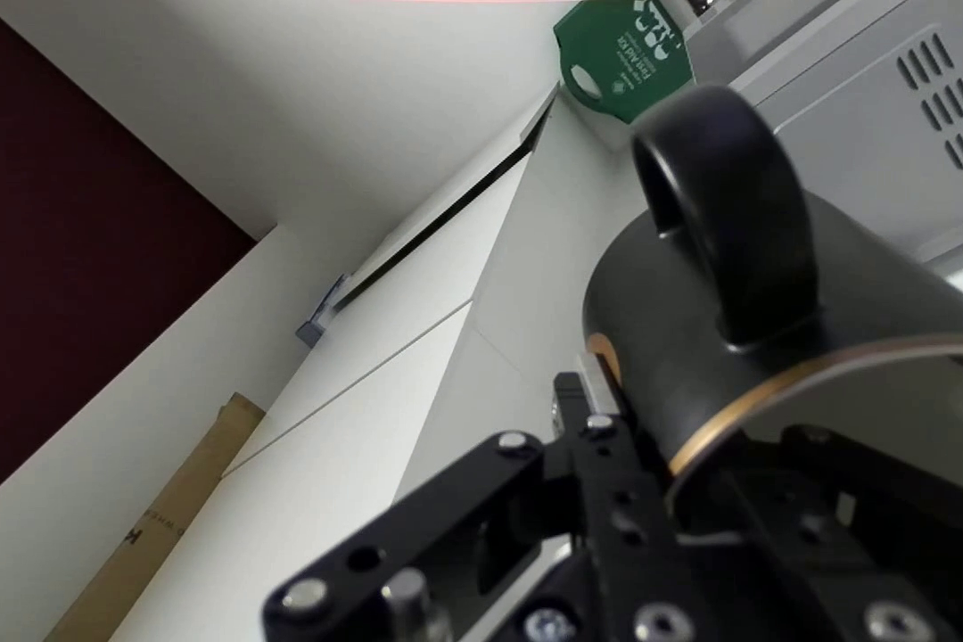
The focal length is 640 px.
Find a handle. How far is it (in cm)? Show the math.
Location: (713, 166)
Edge pixels: (673, 95), (788, 325)
Size in pixels = sqrt((788 - 673)^2 + (325 - 95)^2) = 257 px
Physical size ≈ 5.0 cm
Distance from the camera = focal length * physical size / size in pixels = 640 * 5.0 / 257 = 12.5 cm
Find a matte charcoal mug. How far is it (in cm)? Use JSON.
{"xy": [769, 326], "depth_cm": 11.9}
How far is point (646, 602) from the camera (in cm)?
7.6
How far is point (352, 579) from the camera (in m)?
0.09
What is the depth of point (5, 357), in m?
1.28
